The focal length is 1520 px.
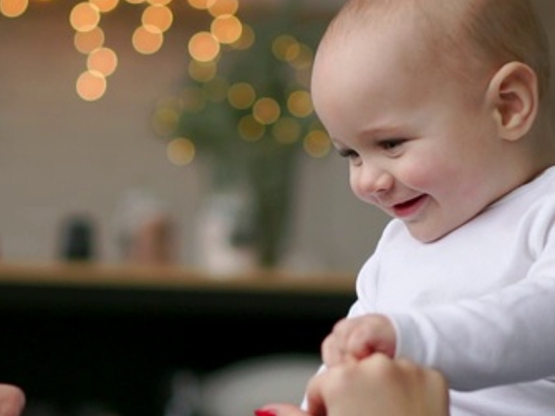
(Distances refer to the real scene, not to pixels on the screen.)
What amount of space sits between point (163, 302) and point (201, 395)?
0.48m

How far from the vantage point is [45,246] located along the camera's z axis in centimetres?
529

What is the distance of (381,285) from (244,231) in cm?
339

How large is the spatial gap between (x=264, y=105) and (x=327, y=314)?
27.3 inches

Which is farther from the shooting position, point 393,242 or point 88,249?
point 88,249

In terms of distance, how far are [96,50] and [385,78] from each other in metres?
4.54

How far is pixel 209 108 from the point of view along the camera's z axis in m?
4.66

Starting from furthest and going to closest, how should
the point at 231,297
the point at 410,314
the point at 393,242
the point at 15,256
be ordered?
the point at 15,256, the point at 231,297, the point at 393,242, the point at 410,314

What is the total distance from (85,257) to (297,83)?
2.93 feet

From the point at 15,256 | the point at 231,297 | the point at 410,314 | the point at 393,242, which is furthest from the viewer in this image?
the point at 15,256

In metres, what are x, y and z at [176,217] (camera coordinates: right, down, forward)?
(-0.36, 0.04, 5.45)

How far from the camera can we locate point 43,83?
5.33 metres

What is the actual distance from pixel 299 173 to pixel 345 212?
2.01ft

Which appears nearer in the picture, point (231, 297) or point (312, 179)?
point (231, 297)

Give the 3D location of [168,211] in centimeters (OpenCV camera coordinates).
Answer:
(-39, 1, 540)

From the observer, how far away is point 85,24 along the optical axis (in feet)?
17.6

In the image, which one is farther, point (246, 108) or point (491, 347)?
point (246, 108)

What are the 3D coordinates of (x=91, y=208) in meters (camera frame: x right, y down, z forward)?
(-0.65, 0.00, 5.33)

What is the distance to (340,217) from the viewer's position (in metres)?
5.56

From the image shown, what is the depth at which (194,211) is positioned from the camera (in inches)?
215

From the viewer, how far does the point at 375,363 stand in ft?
2.56

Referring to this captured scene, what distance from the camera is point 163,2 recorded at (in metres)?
5.38

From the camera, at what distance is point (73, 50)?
5376 millimetres
